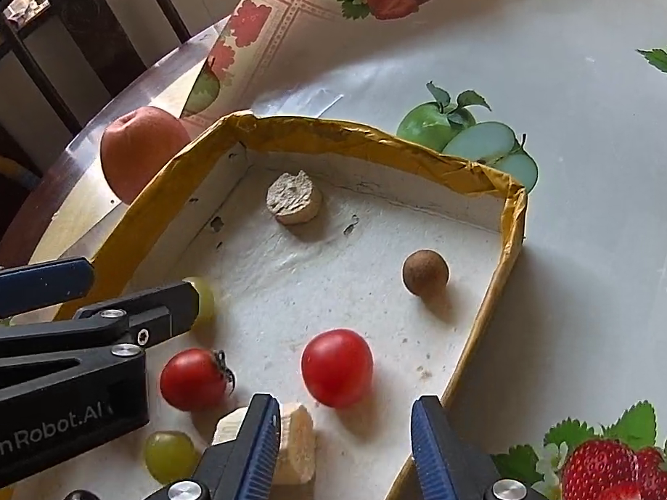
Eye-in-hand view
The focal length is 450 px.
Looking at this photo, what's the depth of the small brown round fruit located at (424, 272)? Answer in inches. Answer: 7.7 inches.
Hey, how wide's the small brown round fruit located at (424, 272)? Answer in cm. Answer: 2.0 centimetres.
